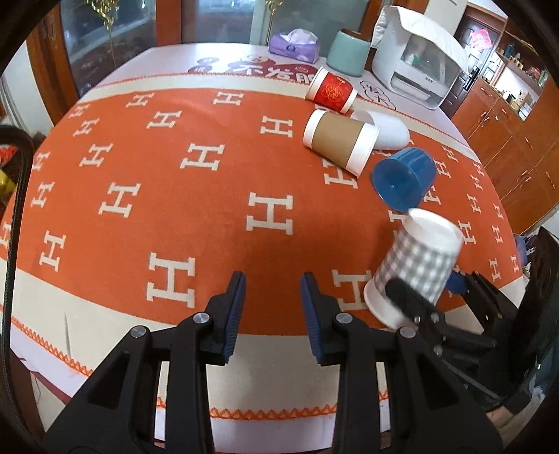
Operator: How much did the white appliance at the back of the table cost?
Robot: The photo gives no way to tell what the appliance cost.
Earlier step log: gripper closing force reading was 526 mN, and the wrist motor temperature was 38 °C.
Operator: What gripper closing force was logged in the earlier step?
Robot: The logged gripper closing force was 526 mN.
Operator: How far is the white cup at (x=388, y=131) from me, looking through this camera? [millimetres] Number only.
Robot: 267
Operator: distance from camera to the brown-sleeved paper cup at (x=341, y=141)? [millimetres] Number only.
Robot: 231
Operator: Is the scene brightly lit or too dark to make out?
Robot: The scene is brightly lit and easy to make out.
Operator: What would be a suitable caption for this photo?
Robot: A black robotic gripper reaches over a patterned orange tablecloth with several cups on it.
Operator: What's the range from the camera to the mint canister at (x=348, y=52)? [millimetres] Number only.
Robot: 431
Operator: Camera distance of the point at (x=295, y=45)? [millimetres] Number only.
Robot: 446
